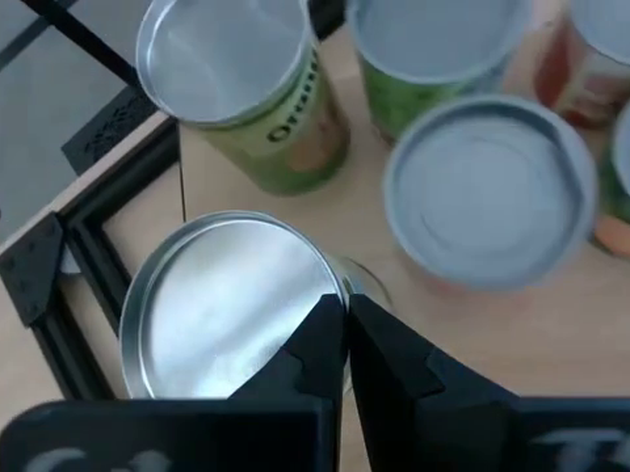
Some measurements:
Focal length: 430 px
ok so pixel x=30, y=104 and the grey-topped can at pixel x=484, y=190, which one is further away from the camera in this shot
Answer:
Pixel x=30, y=104
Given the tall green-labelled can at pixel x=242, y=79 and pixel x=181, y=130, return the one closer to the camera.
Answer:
The tall green-labelled can at pixel x=242, y=79
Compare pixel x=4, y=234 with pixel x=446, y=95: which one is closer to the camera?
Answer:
Pixel x=446, y=95
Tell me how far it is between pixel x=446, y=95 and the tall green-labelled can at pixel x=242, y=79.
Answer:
7.6cm
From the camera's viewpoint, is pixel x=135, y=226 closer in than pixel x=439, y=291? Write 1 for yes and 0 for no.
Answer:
0
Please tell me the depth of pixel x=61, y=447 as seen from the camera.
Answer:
3.6cm
